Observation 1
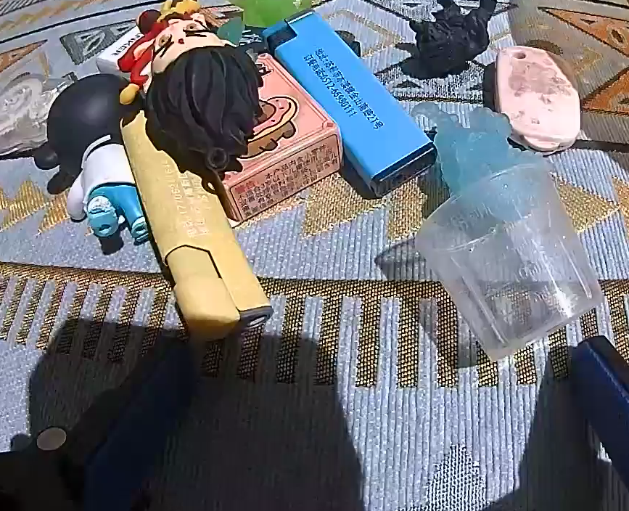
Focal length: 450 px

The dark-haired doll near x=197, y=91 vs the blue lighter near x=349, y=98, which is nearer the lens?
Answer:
the dark-haired doll
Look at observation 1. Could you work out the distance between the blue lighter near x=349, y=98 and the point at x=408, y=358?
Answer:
8.3 centimeters
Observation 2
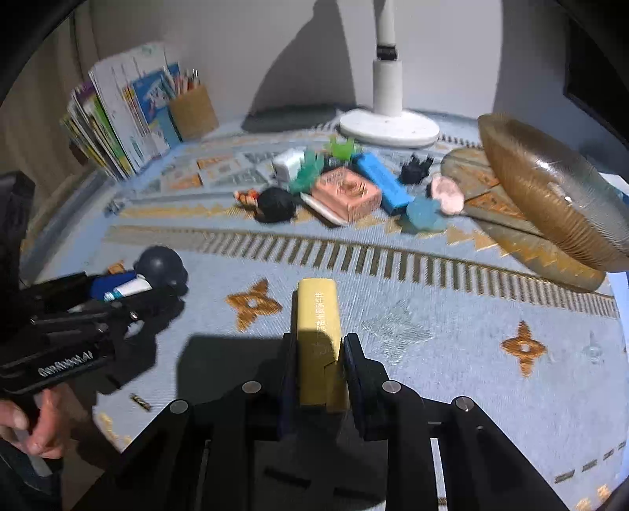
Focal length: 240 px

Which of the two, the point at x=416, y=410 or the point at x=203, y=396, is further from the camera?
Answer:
the point at x=203, y=396
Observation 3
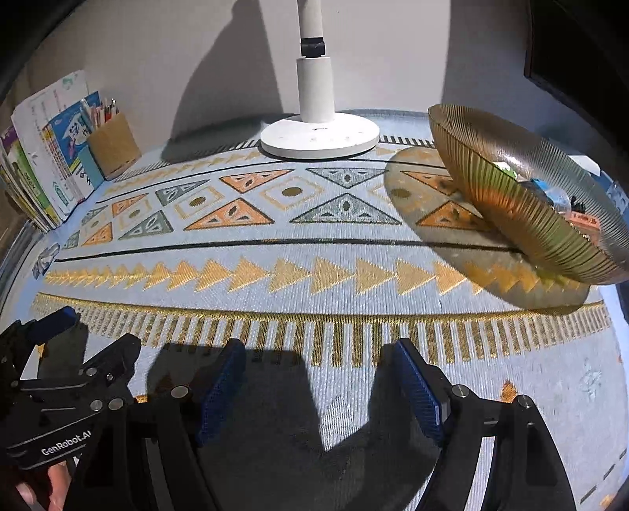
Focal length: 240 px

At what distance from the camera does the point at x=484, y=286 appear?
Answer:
13.8 centimeters
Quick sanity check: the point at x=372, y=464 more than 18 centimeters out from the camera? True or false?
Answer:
false
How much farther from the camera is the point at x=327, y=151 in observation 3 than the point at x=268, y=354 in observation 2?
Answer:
8.6 centimeters
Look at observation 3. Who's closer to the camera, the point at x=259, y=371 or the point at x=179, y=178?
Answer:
the point at x=259, y=371
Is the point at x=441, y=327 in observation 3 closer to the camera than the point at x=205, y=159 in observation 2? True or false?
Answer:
true
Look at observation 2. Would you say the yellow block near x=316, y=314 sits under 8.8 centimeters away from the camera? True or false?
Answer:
false
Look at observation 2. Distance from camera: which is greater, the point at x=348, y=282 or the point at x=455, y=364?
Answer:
the point at x=348, y=282
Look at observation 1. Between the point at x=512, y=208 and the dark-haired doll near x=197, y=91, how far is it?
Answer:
8.2 centimeters
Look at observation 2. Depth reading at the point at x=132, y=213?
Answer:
28.3 centimeters
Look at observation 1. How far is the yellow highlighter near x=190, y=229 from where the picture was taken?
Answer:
11.8 centimeters
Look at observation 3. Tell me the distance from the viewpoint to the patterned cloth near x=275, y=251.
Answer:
16.6 centimeters
